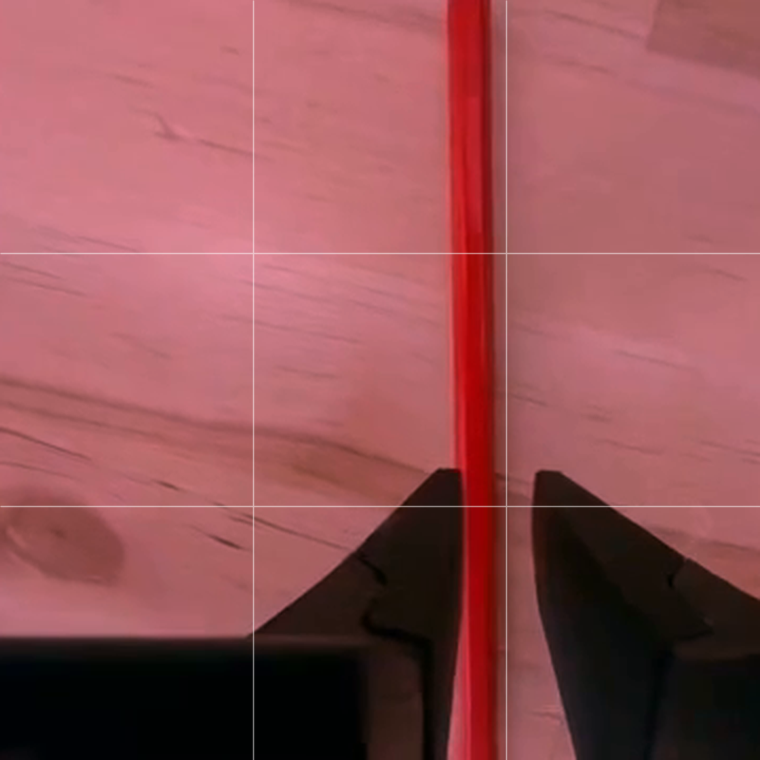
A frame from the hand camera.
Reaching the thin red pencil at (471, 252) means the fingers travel 0.2 inches to the left, 1.4 inches up and 1.1 inches forward.
